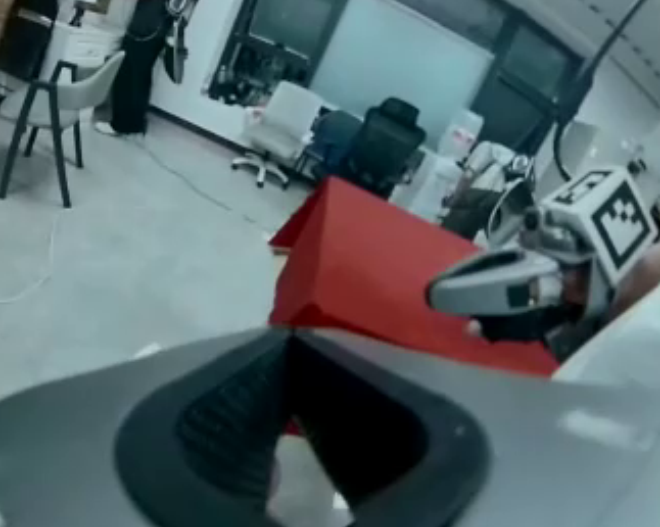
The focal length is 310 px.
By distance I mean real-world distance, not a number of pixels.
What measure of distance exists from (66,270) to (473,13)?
3814 mm

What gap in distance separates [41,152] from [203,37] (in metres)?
1.804

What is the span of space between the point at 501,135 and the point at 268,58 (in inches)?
103.86

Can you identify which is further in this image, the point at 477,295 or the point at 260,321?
the point at 260,321

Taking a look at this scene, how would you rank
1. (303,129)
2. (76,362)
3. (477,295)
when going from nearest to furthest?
(477,295) < (76,362) < (303,129)

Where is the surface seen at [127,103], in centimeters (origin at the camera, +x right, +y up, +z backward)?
(-145.0, 109.1, -169.8)

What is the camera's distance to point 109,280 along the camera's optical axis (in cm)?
115.0

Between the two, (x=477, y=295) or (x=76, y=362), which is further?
(x=76, y=362)

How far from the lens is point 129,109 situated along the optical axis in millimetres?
1734

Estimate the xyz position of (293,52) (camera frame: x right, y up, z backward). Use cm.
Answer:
(-32.1, 207.3, -254.6)

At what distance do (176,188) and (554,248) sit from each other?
82.30 inches

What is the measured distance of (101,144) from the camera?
165.3 centimetres

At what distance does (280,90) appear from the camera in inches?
97.16

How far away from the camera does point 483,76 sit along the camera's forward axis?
266.9 centimetres

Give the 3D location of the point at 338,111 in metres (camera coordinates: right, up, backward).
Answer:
(0.106, 1.405, -2.637)

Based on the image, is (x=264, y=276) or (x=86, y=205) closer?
(x=86, y=205)

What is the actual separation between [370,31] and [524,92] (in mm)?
1797

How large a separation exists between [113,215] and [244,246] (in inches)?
31.54

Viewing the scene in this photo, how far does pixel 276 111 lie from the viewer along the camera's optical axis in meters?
2.500

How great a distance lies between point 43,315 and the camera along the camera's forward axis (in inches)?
34.24

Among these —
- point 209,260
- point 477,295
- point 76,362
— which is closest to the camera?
point 477,295

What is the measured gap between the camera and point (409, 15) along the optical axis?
7.694ft

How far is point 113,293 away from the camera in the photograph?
112.8cm
